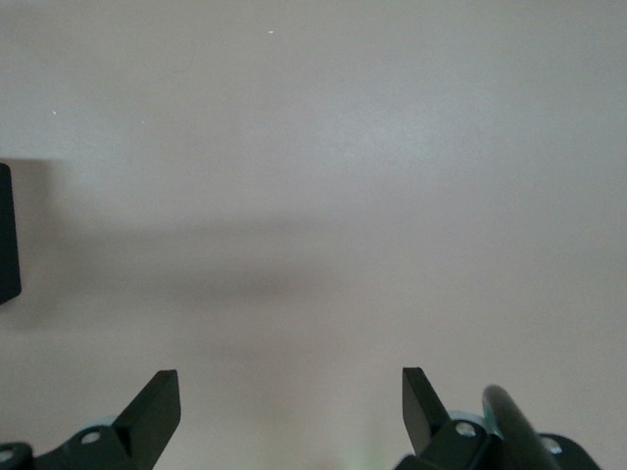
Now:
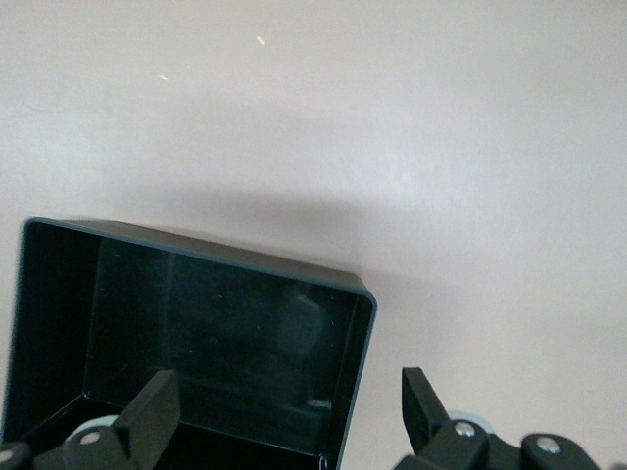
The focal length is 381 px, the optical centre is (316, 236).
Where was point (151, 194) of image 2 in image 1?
[274, 120]
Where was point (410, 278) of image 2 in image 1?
[468, 149]
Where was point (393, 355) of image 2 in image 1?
[463, 206]
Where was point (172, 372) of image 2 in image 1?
on the gripper
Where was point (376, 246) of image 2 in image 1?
[442, 130]
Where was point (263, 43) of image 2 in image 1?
out of view
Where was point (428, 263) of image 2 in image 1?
[479, 136]
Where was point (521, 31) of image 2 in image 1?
out of view
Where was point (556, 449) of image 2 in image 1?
on the gripper
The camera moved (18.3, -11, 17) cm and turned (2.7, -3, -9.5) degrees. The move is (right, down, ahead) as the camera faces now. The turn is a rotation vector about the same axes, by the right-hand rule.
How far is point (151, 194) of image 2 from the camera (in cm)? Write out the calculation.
Same point in image 1: (274, 120)
Lens distortion: small
Without the rotation = (274, 120) rotated by (-2.7, 3, 9.5) degrees = (312, 136)
Shift in x = 312 - 151 = 161 px
Pixels from centre = 312 - 316 = -4 px
Depth = (focal length × move right - pixels from centre × move ahead) / shift = (381 × 18.3 - (-4) × 17) / 161 = (6972.3 - (-68)) / 161 = 7040.3 / 161 = 43.7 cm
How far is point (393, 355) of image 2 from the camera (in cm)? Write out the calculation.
Same point in image 1: (463, 206)
Lens distortion: small
Without the rotation = (463, 206) rotated by (-2.7, 3, 9.5) degrees = (488, 250)
Shift in y = 250 - 355 = -105 px
Pixels from centre = 250 - 236 = 14 px
Depth = (focal length × move down - pixels from centre × move ahead) / shift = (381 × (-11) - 14 × 17) / (-105) = (-4191 - 238) / (-105) = -4429 / (-105) = 42.2 cm
